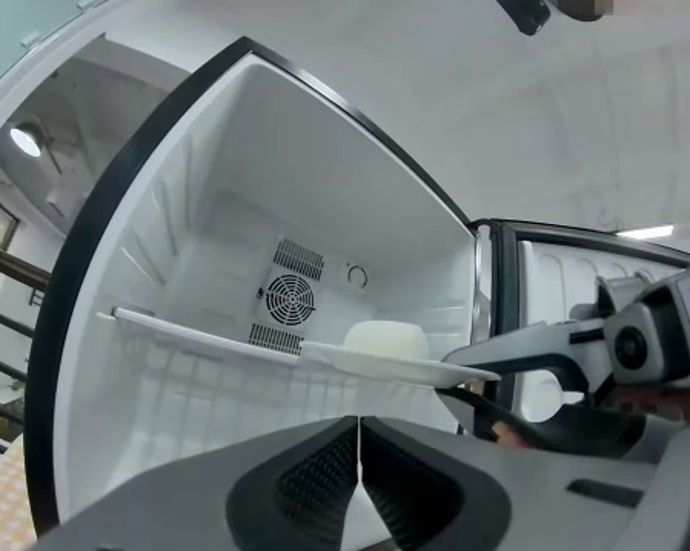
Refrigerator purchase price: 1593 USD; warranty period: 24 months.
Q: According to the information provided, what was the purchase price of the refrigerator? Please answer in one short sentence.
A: The purchase price of the refrigerator was 1593 USD.
Q: Depth comparison between the spot at pixel (200, 122) and the spot at pixel (306, 234): which is farther? Format: JSON
A: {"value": "spot at pixel (306, 234)"}
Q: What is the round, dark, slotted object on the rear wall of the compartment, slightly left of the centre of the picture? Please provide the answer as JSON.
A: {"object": "fan grille"}
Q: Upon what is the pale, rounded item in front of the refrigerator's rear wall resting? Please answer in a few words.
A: On a white plate.
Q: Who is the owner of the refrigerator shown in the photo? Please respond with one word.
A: Unknown
Q: Check whether the distance from the camera to the fan seen at (286, 300) is below 20 inches. Format: JSON
A: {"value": true}
Q: The spot at pixel (295, 292) — depth (inches)? Format: JSON
A: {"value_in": 14.8}
